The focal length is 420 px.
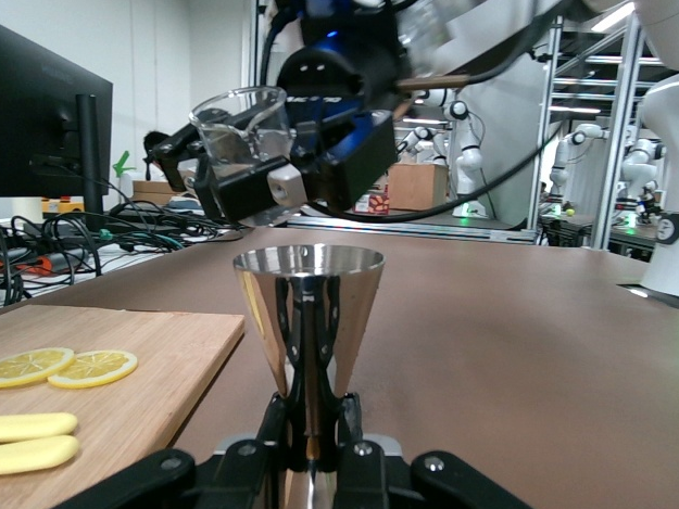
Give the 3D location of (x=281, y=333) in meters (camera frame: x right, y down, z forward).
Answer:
(-0.016, 0.022, 0.118)

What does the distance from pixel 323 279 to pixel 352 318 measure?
0.053ft

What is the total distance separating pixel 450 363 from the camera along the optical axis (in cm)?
41.1

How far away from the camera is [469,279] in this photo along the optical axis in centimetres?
81.4

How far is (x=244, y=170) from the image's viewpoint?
0.232 meters

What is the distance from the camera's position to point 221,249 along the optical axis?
100.1 centimetres

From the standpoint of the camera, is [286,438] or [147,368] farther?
[147,368]

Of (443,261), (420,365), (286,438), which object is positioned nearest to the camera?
(286,438)

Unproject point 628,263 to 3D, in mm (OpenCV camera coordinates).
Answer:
(801, 25, 1152)

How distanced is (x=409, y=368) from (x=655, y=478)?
0.630ft

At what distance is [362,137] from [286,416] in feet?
0.524

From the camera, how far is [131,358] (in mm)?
332

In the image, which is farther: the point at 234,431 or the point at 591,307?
the point at 591,307

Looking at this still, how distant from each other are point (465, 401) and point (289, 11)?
0.317 m

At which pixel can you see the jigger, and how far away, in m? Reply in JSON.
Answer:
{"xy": [307, 309], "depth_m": 0.113}

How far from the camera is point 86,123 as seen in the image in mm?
956

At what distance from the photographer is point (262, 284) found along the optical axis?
4.55 inches

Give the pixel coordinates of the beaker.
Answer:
(244, 124)

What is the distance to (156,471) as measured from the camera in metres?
0.105
